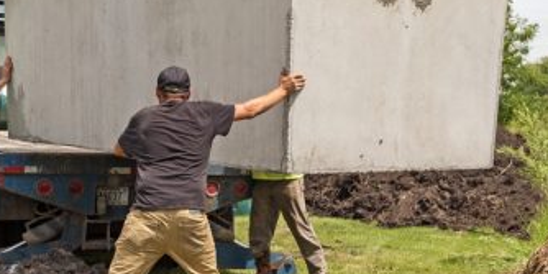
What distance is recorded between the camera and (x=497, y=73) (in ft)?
22.9

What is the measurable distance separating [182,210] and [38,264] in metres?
1.67

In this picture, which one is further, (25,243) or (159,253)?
(25,243)

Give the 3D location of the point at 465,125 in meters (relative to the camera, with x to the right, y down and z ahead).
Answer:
(1.14, -0.07, 6.83)

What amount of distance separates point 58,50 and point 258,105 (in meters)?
2.78

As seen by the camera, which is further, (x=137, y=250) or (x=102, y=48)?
(x=102, y=48)

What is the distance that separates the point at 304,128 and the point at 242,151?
0.67 meters

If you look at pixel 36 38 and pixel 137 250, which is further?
pixel 36 38

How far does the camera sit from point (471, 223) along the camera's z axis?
14635 millimetres

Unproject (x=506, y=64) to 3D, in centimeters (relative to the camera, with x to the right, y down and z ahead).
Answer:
(432, -134, 2126)

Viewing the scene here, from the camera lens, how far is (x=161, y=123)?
6594 mm

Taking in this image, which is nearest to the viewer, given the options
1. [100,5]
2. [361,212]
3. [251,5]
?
[251,5]

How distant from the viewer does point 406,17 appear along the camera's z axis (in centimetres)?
643

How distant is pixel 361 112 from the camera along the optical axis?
20.9ft

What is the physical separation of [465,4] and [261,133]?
1.42 m

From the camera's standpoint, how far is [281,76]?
6109mm

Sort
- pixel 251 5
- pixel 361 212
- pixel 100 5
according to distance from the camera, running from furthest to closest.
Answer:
pixel 361 212
pixel 100 5
pixel 251 5

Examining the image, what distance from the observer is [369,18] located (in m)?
6.30

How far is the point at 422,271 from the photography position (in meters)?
10.8

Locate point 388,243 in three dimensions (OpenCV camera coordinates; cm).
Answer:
(127, 118, 1280)

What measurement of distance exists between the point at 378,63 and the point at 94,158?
116 inches

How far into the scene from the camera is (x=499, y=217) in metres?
14.8

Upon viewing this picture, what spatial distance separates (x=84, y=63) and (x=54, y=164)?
881 mm
